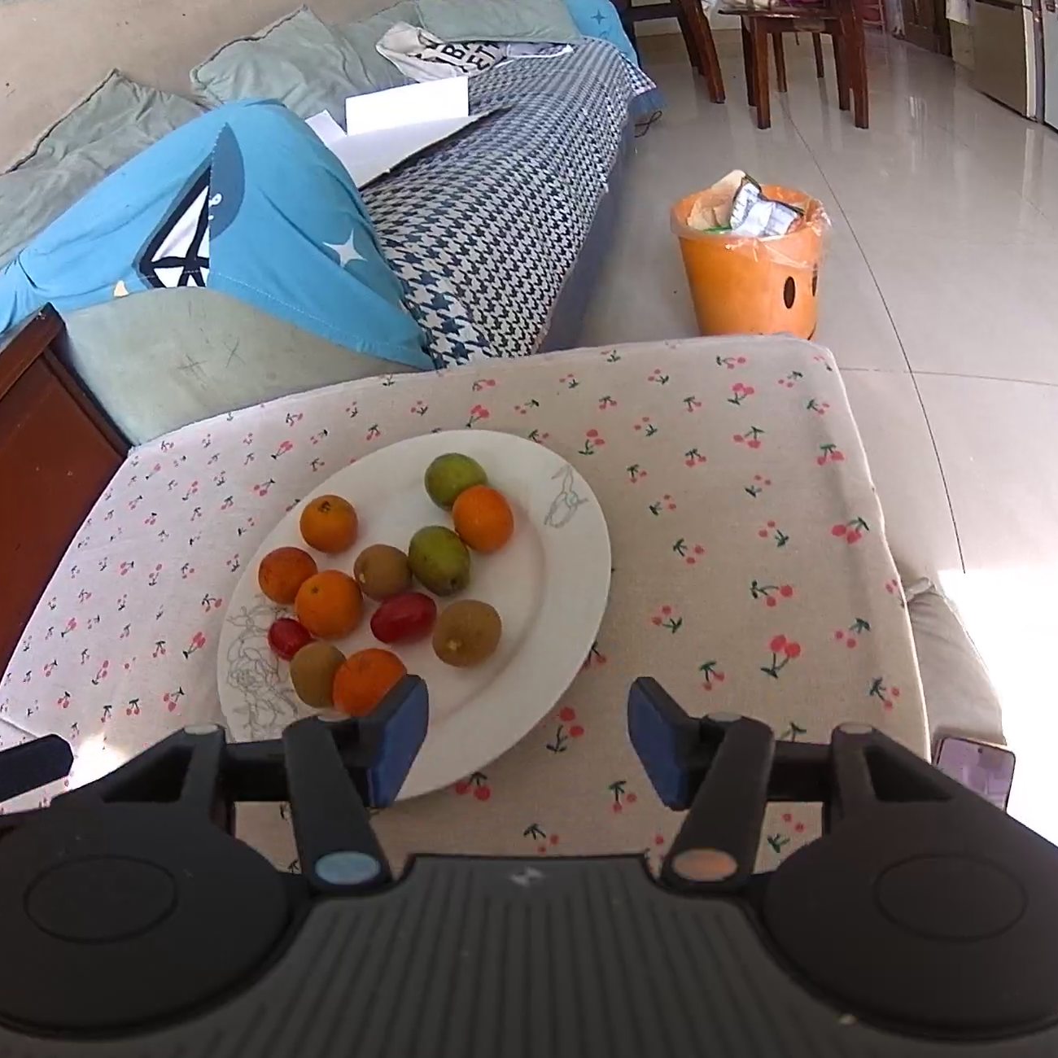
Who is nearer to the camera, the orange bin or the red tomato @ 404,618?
The red tomato.
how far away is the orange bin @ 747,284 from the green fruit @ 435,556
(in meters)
Around 0.568 m.
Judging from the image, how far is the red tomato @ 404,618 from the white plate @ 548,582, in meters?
Around 0.064 m.
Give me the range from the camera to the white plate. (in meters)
Around 0.260 m.
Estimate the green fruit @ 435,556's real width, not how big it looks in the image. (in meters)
Around 0.028 m.
